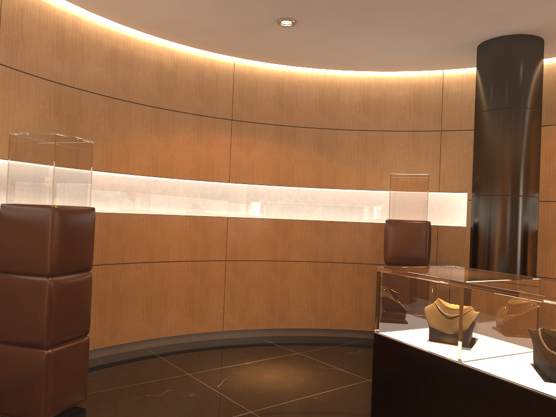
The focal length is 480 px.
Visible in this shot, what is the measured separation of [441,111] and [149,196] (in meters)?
3.59

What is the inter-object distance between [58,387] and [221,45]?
145 inches

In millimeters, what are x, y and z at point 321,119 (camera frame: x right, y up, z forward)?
(539, 1116, 6015)

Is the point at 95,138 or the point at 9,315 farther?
the point at 95,138

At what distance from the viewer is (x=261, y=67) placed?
230 inches

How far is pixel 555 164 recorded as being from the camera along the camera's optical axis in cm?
522

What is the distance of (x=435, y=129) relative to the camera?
5.86m

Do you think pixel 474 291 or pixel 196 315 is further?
pixel 196 315

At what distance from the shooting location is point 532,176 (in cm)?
459

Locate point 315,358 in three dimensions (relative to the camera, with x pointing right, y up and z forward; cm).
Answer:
(40, -158, 508)

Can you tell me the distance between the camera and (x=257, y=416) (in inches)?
141

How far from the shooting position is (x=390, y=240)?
5.16m

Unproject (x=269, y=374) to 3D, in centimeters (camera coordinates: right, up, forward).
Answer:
(-8, -156, 450)

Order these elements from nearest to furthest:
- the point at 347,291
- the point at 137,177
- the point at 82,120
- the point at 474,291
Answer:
the point at 474,291, the point at 82,120, the point at 137,177, the point at 347,291

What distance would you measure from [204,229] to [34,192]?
240 centimetres

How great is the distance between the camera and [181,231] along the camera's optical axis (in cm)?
539

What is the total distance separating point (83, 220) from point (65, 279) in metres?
0.44

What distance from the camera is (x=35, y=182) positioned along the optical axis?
10.9 feet

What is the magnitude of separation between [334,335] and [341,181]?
1945mm

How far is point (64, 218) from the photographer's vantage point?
11.0 ft

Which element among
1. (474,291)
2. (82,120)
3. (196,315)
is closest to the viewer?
(474,291)

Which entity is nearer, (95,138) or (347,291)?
(95,138)

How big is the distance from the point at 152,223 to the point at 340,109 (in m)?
2.69
